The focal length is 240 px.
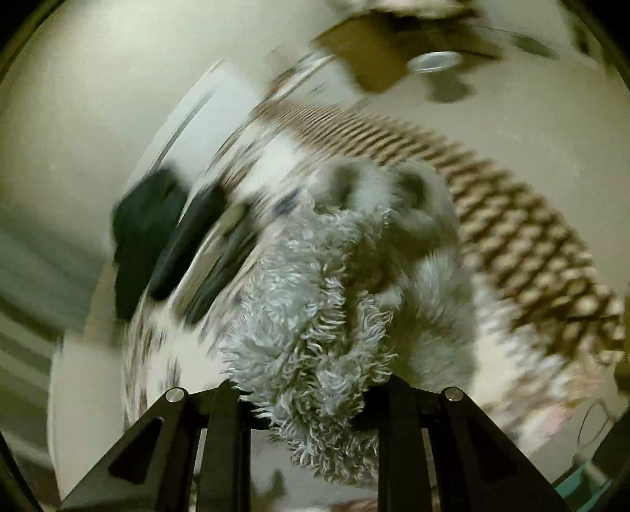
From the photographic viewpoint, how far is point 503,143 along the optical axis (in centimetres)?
67.8

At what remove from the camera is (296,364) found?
7.7cm

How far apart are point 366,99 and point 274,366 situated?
1.889m

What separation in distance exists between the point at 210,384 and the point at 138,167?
1.850 metres

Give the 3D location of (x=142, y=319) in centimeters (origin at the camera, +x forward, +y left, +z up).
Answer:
(99.4, 86.4, -28.1)

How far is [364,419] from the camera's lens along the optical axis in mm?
75

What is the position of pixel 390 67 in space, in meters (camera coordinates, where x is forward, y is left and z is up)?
(1.250, -0.569, 1.428)

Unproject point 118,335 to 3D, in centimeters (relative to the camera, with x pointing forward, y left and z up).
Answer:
(145.7, 159.3, -58.7)

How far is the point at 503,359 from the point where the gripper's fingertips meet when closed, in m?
0.170

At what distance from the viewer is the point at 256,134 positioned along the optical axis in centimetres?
96.5

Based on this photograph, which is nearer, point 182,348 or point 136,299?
point 182,348

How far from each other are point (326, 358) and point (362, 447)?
46 mm

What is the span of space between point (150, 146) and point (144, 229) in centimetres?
74.7

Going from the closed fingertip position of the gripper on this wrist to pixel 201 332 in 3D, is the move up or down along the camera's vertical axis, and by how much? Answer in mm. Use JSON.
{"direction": "down", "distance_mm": 122}

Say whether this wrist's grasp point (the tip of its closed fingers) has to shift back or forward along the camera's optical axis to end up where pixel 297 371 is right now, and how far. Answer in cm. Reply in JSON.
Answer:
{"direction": "back", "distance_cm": 5.3}

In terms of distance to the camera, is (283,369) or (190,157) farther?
(190,157)

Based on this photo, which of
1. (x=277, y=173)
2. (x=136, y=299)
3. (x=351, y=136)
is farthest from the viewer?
(x=136, y=299)

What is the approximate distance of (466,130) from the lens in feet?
2.711

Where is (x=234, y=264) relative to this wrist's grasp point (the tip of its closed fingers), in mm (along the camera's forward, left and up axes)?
(375, 168, 36)

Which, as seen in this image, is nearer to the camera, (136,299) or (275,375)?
(275,375)

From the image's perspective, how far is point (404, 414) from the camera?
0.060m

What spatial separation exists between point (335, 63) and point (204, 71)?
947mm

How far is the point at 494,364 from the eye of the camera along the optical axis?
151 millimetres

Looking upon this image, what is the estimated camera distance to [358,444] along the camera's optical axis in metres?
0.076

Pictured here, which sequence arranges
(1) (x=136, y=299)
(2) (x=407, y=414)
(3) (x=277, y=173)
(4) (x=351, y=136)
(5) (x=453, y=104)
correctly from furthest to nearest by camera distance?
1. (1) (x=136, y=299)
2. (5) (x=453, y=104)
3. (3) (x=277, y=173)
4. (4) (x=351, y=136)
5. (2) (x=407, y=414)

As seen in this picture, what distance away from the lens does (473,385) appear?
157 millimetres

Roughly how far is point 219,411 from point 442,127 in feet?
4.310
